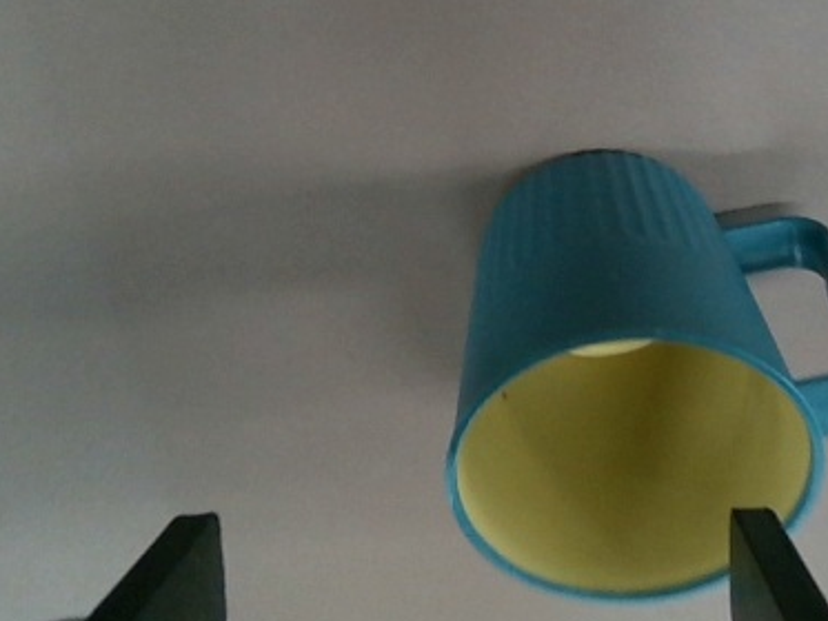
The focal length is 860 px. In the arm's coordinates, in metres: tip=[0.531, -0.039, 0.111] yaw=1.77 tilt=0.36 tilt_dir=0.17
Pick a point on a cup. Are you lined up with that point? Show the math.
Cup: pixel (589, 342)
Spot straight below the gripper: (483, 437)
Gap right in the image ≈ 0.023 m
Gap up in the image ≈ 0.026 m
Image right, in the arm's axes = (cos(yaw), sin(yaw)) = (cos(1.77), sin(1.77)) = (-0.198, 0.980)
Image up, in the arm's axes = (-sin(yaw), cos(yaw)) = (-0.980, -0.198)
Move = gap right × image right + gap up × image up = 0.023 × (-0.198, 0.980) + 0.026 × (-0.980, -0.198) = (-0.030, 0.017) m
Target = tip + move = (0.531, -0.039) + (-0.030, 0.017) = (0.501, -0.022) m
Distance to move = √((-0.030)² + 0.017²) = 0.034 m
Lined up (within 0.02 m)? 0.034 ≥ 0.02, so no
